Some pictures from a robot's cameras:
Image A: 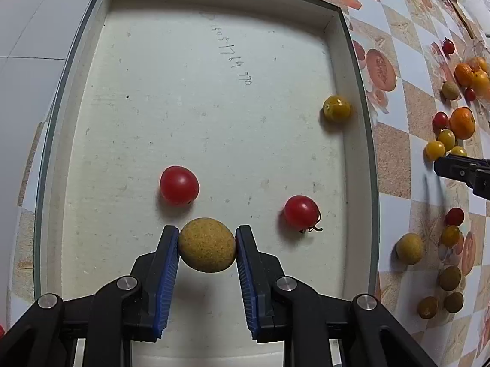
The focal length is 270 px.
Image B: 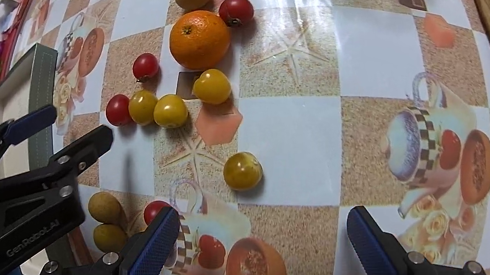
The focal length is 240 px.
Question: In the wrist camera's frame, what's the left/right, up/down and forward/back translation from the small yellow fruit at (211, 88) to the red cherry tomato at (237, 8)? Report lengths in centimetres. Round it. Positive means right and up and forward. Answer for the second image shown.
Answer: (+1, +5, +0)

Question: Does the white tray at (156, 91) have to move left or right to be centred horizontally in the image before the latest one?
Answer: right

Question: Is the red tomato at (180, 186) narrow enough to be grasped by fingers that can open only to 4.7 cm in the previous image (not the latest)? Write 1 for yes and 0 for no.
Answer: 1

